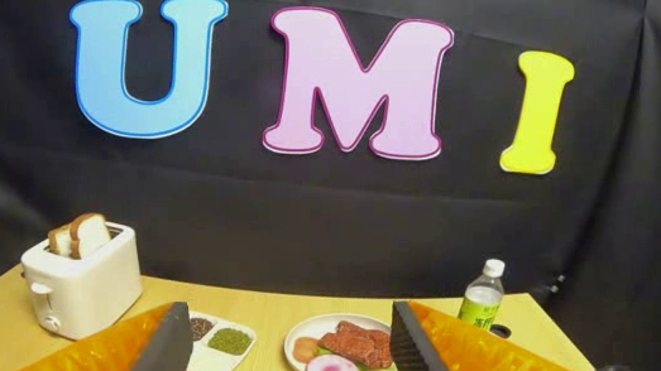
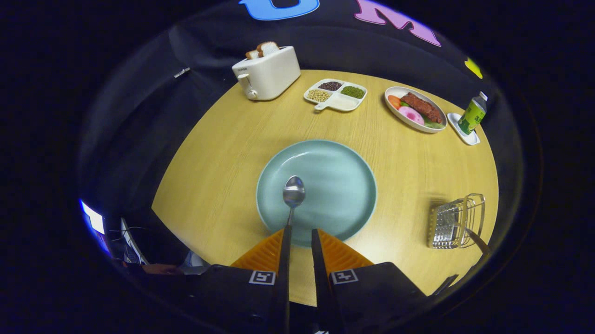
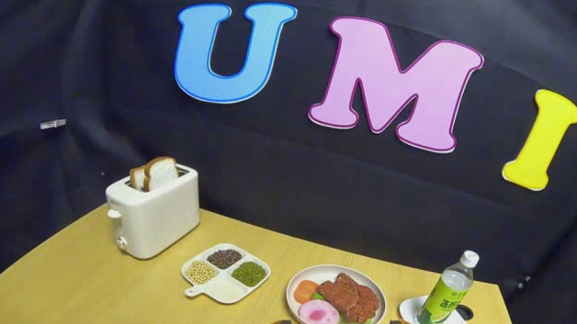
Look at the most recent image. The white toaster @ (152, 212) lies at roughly 0.582 meters from the camera.
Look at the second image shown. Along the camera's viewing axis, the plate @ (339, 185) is 0.249 meters out.
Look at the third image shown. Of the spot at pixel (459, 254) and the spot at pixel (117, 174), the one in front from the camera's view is the spot at pixel (459, 254).
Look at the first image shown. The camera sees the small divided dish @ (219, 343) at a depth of 0.608 meters.
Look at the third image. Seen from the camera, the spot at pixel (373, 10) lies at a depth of 0.561 meters.
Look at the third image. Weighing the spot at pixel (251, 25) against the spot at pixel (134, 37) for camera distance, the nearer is the spot at pixel (251, 25).
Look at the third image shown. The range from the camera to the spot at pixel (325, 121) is 0.662 meters.
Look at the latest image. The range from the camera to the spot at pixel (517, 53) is 0.487 meters.
